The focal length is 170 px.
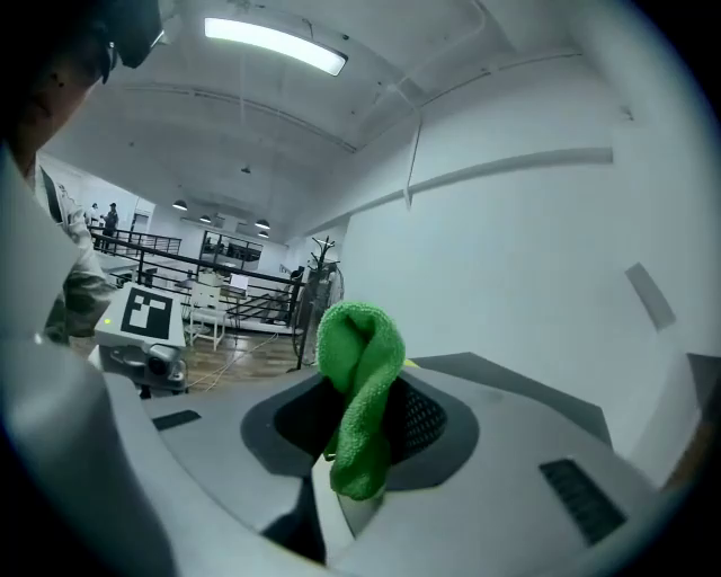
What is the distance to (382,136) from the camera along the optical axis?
1.772m

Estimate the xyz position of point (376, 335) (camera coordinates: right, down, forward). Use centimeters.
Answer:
(0.7, 2.8, 9.0)

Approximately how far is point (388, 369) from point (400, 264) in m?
1.160

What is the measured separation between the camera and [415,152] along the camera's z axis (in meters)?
1.196

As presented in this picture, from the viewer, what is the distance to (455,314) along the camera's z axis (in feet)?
2.608

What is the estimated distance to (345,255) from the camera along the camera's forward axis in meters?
1.985

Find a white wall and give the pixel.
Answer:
(542, 248)

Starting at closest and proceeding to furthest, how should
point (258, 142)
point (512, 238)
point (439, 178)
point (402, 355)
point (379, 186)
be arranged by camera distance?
point (402, 355), point (512, 238), point (439, 178), point (379, 186), point (258, 142)

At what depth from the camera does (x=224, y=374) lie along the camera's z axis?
142.9 cm

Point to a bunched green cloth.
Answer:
(362, 383)

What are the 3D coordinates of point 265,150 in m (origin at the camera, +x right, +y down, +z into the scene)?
(-1.953, -2.670, 2.591)

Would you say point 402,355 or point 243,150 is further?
point 243,150

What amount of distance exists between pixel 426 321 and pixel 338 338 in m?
0.934

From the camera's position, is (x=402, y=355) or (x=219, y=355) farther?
(x=219, y=355)

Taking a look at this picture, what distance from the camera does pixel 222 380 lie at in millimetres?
1334

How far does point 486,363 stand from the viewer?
0.395 meters

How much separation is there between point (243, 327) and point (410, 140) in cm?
353.5

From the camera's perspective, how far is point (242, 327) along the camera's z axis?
8.401 ft

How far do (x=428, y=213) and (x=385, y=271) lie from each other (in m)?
0.527
